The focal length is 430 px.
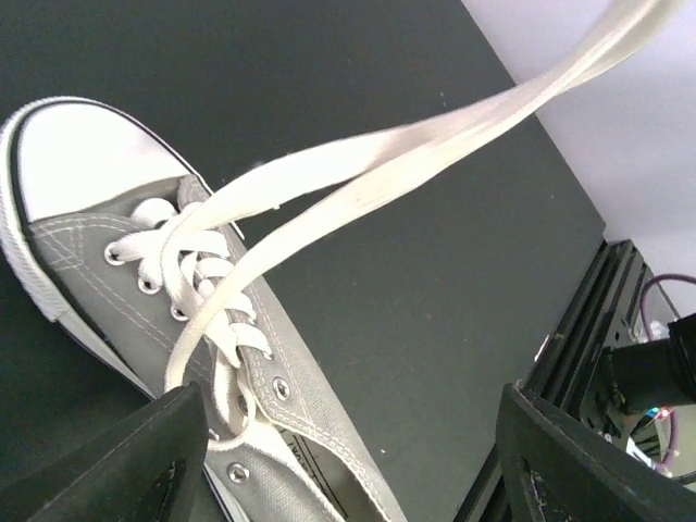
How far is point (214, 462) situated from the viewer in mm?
155

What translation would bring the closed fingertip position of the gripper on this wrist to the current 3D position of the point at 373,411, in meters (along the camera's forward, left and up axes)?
(0.162, -0.014, -0.056)

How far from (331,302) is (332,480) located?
114 mm

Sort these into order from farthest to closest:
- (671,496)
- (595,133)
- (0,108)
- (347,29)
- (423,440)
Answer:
(595,133) → (347,29) → (423,440) → (0,108) → (671,496)

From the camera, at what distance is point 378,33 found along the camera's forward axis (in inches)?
17.07

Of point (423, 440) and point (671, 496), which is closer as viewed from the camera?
point (671, 496)

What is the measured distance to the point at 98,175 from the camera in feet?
0.563

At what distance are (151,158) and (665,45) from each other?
0.616 m

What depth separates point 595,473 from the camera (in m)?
0.059

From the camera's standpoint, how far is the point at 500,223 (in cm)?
43.5

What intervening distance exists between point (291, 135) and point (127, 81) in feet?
0.351

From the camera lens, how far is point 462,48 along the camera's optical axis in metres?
0.549

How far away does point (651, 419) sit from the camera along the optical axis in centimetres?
45.4

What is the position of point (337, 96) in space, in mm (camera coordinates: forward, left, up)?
(353, 9, 139)

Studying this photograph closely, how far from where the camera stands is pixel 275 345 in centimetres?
16.8

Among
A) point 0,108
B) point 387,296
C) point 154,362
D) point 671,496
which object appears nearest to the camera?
point 671,496

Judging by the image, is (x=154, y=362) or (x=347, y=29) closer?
(x=154, y=362)

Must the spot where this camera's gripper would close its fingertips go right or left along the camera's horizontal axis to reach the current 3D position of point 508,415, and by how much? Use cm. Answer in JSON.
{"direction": "right", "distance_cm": 3.3}

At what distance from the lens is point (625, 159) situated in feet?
1.935

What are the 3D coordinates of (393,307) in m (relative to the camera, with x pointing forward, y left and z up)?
(0.300, -0.031, -0.030)

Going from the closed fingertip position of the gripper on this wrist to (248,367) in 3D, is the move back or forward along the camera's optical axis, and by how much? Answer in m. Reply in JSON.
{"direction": "forward", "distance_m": 0.054}

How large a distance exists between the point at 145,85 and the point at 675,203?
662 mm

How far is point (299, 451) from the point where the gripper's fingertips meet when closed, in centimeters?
8.8

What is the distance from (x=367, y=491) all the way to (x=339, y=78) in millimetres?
316

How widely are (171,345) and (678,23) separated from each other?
0.652m

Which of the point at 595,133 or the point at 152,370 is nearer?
the point at 152,370

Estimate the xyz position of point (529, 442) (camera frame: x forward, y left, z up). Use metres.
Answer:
(0.078, -0.033, -0.033)
